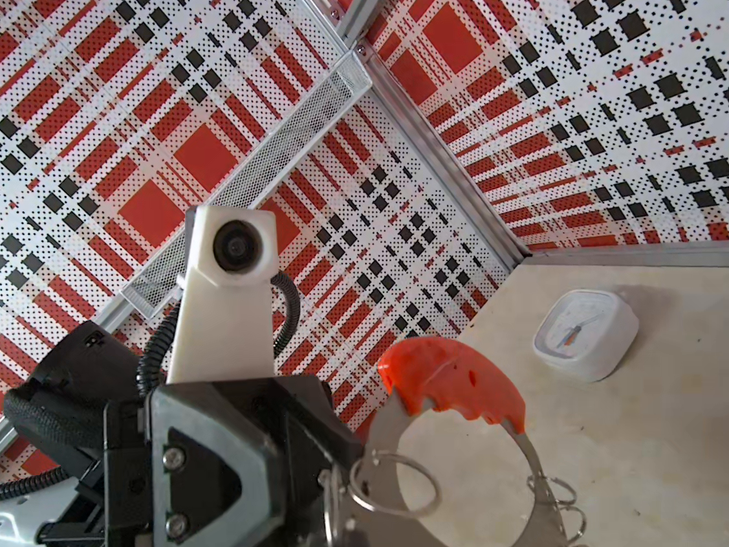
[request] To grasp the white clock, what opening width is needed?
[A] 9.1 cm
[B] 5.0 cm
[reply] A
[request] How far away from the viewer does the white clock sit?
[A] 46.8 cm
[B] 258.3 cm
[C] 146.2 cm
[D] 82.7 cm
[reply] A
